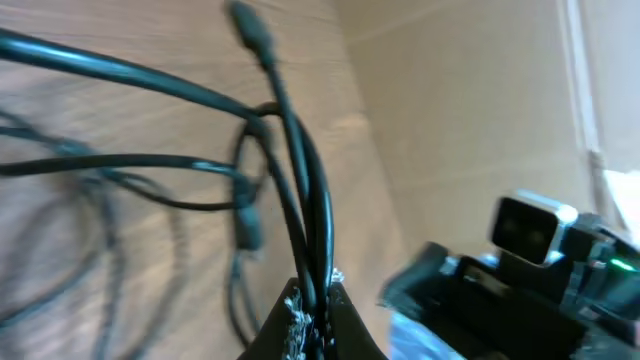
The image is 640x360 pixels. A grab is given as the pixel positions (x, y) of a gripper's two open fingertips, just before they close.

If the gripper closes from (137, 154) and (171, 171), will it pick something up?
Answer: No

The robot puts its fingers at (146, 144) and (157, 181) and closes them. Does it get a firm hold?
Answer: Yes

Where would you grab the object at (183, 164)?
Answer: [[152, 144], [157, 181]]

